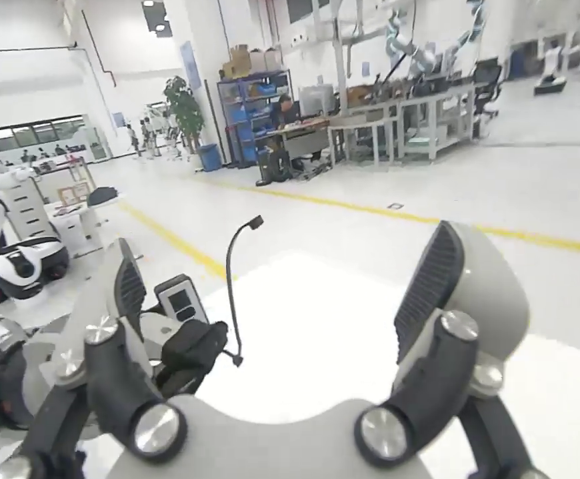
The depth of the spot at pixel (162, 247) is 2.821 meters.
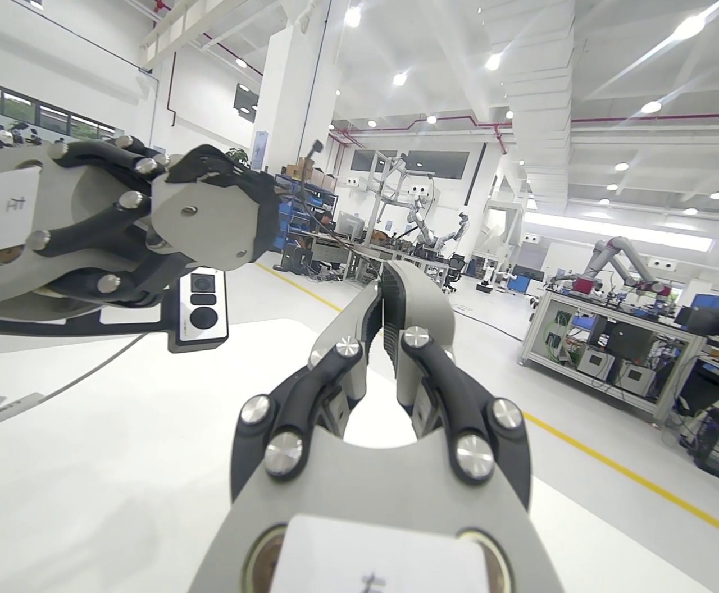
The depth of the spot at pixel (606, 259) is 2.853 meters.
